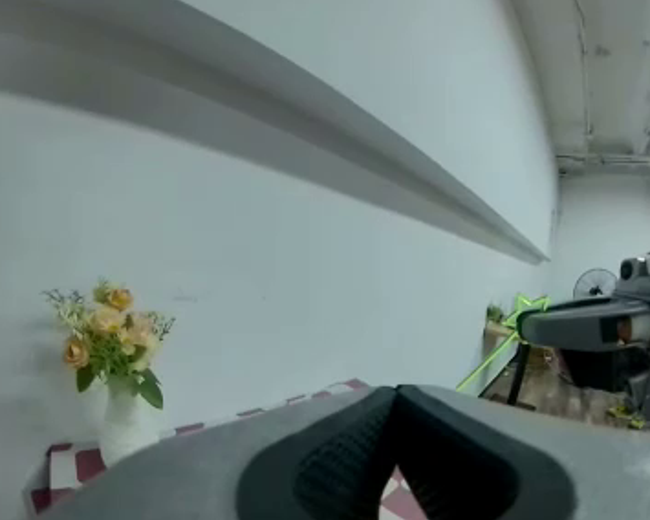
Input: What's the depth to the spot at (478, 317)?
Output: 1.62 m
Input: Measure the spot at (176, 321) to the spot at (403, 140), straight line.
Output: 0.65 m
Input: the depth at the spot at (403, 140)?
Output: 0.65 m
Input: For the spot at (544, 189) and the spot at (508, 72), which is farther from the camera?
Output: the spot at (544, 189)
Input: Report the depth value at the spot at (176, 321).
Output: 0.53 m
